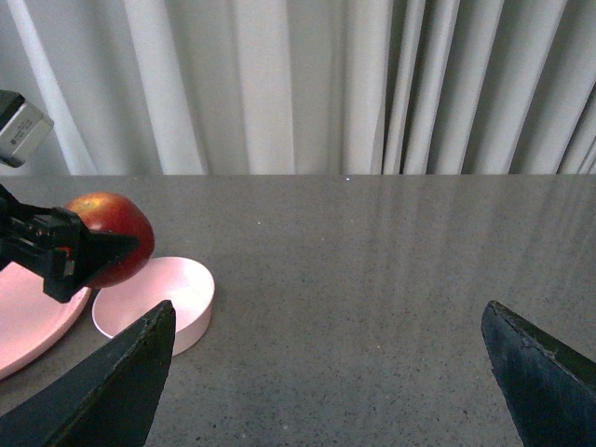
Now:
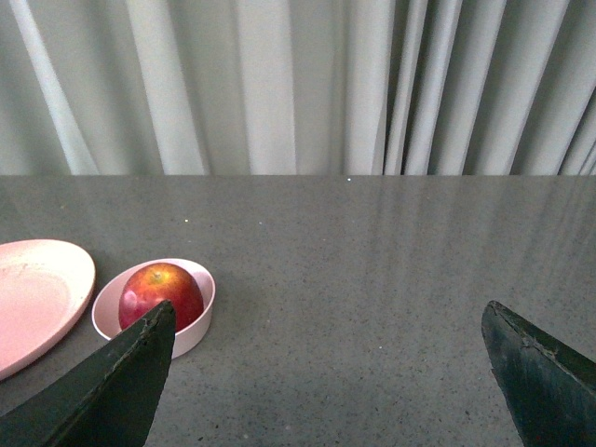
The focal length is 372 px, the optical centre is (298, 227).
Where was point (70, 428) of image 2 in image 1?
on the gripper
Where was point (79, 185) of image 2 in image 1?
[78, 185]
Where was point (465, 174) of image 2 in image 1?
[463, 173]
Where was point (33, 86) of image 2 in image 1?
[32, 86]
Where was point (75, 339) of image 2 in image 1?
[74, 339]
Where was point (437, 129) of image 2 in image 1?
[435, 128]
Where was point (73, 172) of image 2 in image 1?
[71, 172]
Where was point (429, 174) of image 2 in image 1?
[428, 173]
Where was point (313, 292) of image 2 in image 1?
[311, 292]
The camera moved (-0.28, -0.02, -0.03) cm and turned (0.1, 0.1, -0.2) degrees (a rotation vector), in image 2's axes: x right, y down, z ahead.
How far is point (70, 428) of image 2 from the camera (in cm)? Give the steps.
Same point in image 1: it moves with the camera, so can't triangulate
Depth by eye: about 6.0 cm
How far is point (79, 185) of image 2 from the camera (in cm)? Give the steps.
Same point in image 1: (78, 185)
Lens distortion: small
Without the rotation = (78, 185) rotated by (-0.1, -0.1, 0.2) degrees = (77, 185)
Disparity in x = 77 - 79 = -2 px, too small to triangulate
Depth by eye: about 71.0 cm
